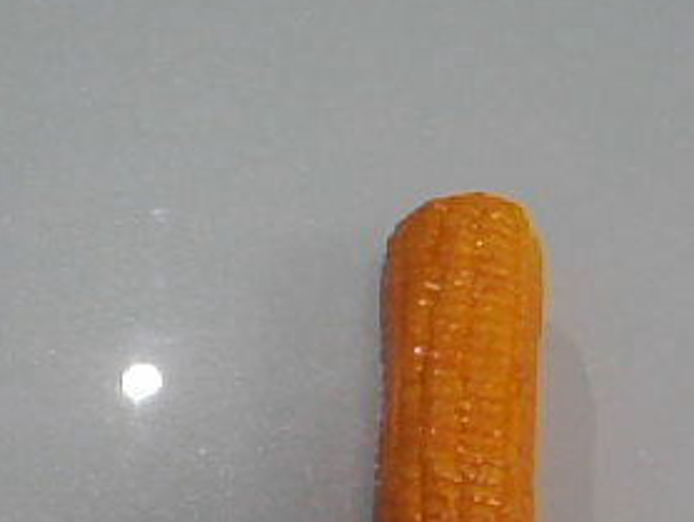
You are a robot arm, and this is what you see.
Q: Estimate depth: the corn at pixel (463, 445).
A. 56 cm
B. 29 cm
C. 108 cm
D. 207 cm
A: B.
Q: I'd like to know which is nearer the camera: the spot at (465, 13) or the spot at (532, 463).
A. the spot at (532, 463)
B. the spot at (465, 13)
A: A.
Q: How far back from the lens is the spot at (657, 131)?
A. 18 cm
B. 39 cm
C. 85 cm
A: B.
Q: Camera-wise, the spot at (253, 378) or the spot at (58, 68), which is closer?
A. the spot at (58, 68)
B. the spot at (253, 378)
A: B.
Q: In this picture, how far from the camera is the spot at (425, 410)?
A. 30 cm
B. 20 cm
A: A.
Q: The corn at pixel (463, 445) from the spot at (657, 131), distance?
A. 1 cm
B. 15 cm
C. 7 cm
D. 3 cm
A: B.
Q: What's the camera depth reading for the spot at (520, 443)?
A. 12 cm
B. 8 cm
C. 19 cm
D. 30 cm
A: D.
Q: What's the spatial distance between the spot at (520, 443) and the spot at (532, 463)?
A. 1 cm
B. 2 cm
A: A.
